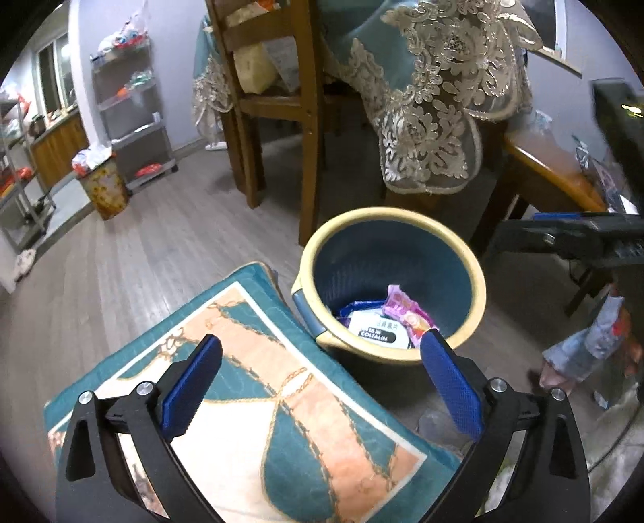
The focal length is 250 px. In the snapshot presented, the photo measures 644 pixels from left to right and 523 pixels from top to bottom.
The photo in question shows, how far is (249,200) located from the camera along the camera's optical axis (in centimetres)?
85.3

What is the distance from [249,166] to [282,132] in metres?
0.863

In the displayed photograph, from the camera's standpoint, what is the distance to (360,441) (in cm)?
20.5

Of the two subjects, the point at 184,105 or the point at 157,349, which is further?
the point at 184,105

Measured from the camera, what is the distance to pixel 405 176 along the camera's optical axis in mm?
383

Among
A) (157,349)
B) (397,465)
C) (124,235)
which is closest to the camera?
(397,465)

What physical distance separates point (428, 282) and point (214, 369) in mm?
418

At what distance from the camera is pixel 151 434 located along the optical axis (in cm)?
4.4

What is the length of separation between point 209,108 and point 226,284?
683mm

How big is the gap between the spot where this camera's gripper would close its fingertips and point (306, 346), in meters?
0.162

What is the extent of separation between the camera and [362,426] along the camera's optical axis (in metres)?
0.215

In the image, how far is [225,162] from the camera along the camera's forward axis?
1173mm

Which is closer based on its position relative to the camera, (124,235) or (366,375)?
(366,375)

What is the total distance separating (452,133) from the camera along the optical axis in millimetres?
284

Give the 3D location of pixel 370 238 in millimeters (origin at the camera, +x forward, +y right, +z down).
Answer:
(429, 83, -48)

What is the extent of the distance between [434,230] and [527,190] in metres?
0.210

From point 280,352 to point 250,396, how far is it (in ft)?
0.210

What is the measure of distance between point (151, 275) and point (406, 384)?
786 mm

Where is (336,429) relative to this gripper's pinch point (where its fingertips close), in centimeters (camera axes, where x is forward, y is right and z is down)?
(8.5, 1.4, 13.3)

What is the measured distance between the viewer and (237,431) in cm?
21.3

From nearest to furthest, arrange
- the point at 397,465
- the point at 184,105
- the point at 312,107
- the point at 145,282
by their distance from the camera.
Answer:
the point at 397,465 → the point at 312,107 → the point at 145,282 → the point at 184,105

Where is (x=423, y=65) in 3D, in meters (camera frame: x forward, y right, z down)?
(0.231, 0.135, -0.270)

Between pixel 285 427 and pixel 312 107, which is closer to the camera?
pixel 285 427

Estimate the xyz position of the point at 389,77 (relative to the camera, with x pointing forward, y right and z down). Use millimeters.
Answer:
(306, 107, -304)

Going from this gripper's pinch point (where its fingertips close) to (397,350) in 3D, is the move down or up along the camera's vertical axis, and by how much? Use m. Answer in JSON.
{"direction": "down", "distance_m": 0.054}

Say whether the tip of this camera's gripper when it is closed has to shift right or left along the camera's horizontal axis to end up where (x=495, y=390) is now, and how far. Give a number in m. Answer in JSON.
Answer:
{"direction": "right", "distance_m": 0.057}

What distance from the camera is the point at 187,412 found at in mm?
70
